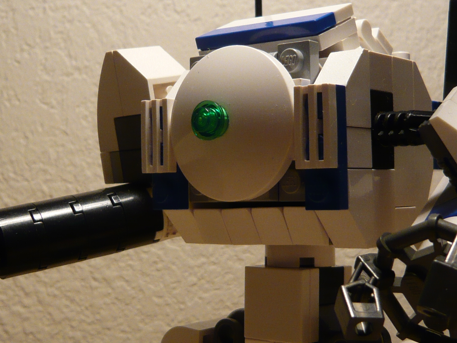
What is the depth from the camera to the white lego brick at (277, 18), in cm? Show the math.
Opposite edges: (217, 28), (352, 8)
Physical size across the line of sight ~ 3.1 cm
Size in the image = sqrt((352 - 217)**2 + (28 - 8)**2) = 136 px
Focal length ~ 840 px
Distance = focal length * physical size / size in the image = 840 * 3.1 / 136 = 19.1 cm
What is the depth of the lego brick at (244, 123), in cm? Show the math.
Opposite edges: (232, 45), (232, 201)
Physical size across the line of sight ~ 3.1 cm
Size in the image = 201 - 45 = 156 px
Distance = focal length * physical size / size in the image = 840 * 3.1 / 156 = 16.7 cm
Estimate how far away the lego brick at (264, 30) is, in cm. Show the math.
Opposite edges: (195, 40), (351, 16)
Physical size across the line of sight ~ 3.5 cm
Size in the image = sqrt((351 - 195)**2 + (40 - 16)**2) = 158 px
Distance = focal length * physical size / size in the image = 840 * 3.5 / 158 = 18.6 cm
